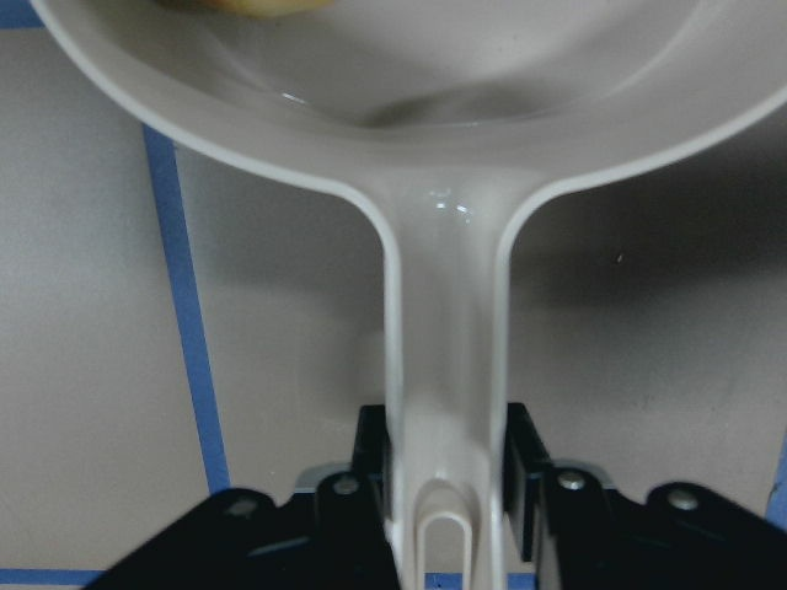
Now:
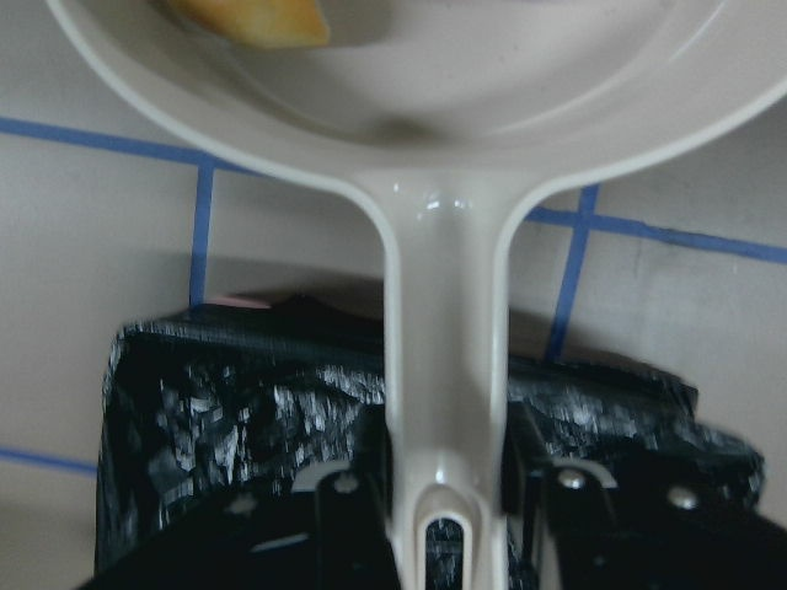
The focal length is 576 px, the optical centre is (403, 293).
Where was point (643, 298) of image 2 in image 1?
out of view
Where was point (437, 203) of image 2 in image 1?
moved
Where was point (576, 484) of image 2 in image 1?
on the gripper
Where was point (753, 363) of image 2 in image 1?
out of view
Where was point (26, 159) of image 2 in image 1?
out of view
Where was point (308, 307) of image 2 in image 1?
out of view
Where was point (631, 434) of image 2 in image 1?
out of view
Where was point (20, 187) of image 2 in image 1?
out of view
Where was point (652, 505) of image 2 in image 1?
on the gripper
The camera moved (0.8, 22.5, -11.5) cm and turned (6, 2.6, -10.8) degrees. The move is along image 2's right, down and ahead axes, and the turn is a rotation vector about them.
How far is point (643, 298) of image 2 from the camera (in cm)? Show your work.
Match in image 1: out of view, so can't triangulate
Depth ≈ 36.8 cm
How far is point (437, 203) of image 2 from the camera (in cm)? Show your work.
Match in image 1: it moved, so can't triangulate
Depth ≈ 14.3 cm
